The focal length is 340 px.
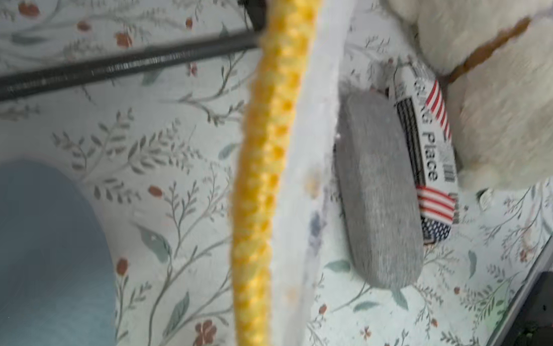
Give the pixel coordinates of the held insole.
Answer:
[280, 156]

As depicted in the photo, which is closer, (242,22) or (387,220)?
(387,220)

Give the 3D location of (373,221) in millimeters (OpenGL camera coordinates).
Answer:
(76, -36, -261)

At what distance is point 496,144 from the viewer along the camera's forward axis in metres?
0.328

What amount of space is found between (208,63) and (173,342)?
7.44 inches

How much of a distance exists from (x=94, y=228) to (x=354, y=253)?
18.7cm

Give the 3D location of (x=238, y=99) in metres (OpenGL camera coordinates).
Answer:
(-0.030, 0.053, -0.271)

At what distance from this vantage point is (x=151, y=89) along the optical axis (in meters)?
0.246

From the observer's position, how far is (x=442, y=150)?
312 millimetres

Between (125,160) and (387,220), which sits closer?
(125,160)

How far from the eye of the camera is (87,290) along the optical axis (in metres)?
0.199

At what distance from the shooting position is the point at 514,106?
320 millimetres

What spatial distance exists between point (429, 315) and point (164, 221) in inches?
9.49

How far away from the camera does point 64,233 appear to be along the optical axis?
203 millimetres

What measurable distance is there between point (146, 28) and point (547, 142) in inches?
14.27

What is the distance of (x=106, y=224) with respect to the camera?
8.40 inches

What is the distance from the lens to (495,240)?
0.361m

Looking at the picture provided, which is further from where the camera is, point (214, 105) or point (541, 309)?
point (541, 309)
